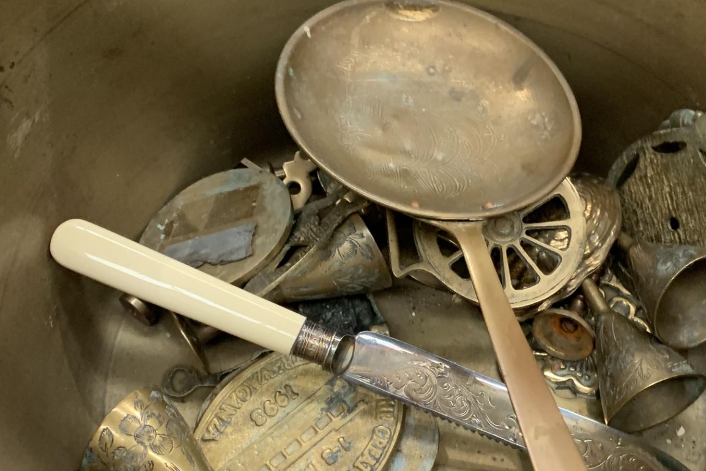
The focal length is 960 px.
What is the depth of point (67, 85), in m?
0.328
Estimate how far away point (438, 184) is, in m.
0.355
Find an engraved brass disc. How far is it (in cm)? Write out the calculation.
Position in the image: (296, 443)
Edge pixels: (205, 454), (399, 431)
Size in the image = √((399 - 205)² + (454 - 431)²) = 195 px
Actual size ≈ 7.2 cm
Distance = focal length × actual size / size in the image = 960 × 7.2 / 195 = 35.4 cm
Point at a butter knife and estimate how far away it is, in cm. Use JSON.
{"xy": [364, 362], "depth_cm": 32.4}
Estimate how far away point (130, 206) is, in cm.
37.3
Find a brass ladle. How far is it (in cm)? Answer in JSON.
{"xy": [459, 175], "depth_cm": 35.6}
